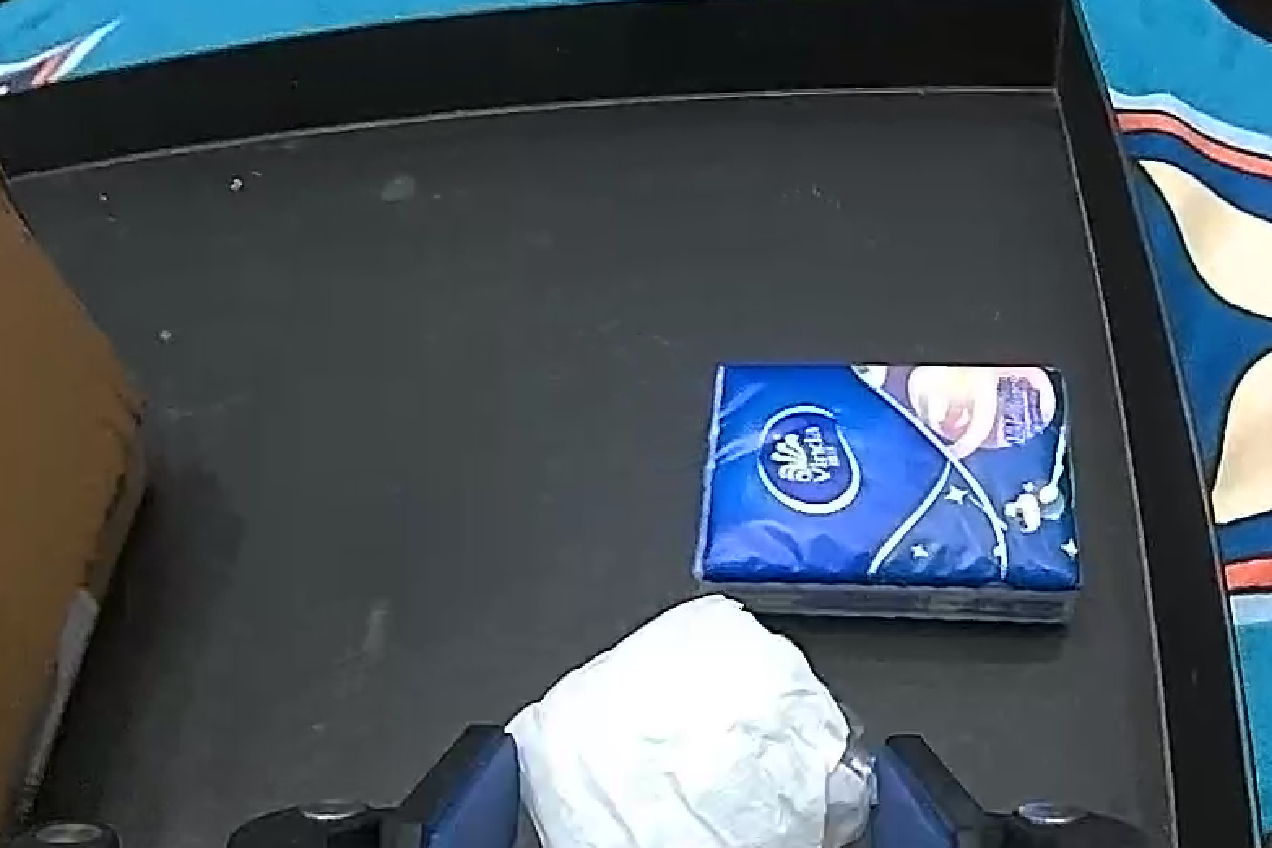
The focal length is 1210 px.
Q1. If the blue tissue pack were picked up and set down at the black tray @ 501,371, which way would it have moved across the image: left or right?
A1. Left.

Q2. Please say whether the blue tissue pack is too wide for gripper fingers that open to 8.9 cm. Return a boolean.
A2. False

